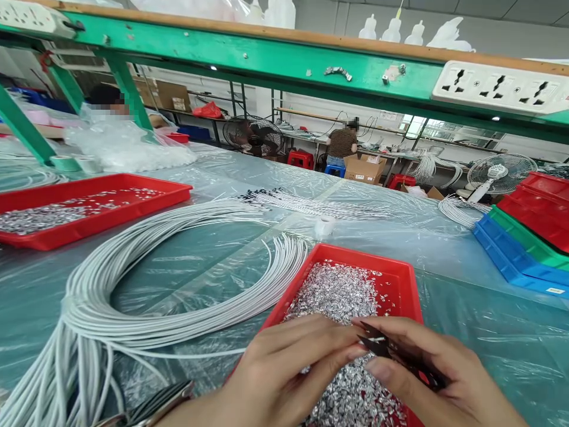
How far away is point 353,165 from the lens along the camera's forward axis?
58.54 inches

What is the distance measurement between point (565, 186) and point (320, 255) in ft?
2.334

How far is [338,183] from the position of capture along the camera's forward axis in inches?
41.12

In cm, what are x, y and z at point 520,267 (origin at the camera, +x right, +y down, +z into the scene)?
(62.2, 19.6, 32.0)

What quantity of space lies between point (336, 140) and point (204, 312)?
8.585 ft

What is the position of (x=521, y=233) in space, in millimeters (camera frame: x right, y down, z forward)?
(678, 76, 347)

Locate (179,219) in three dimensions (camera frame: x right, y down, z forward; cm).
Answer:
(-26.4, 2.1, 63.4)

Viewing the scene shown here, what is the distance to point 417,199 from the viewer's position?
869 mm

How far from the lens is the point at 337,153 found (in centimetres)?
239.8

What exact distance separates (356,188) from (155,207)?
0.823 metres

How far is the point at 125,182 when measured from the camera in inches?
34.55

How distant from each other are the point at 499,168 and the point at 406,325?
1.832 meters

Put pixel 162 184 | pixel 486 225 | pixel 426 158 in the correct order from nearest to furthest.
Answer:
pixel 486 225
pixel 162 184
pixel 426 158

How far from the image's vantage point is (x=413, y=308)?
0.920 ft

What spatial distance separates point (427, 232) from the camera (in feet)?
1.911

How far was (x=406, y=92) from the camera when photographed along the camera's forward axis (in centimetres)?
24.7

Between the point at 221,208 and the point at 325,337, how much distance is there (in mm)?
644

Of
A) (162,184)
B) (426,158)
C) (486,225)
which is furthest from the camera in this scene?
(426,158)

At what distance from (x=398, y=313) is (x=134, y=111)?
4.353 feet

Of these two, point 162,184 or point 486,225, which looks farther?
point 162,184

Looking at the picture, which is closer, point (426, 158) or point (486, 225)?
point (486, 225)

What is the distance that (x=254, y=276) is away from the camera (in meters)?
0.450
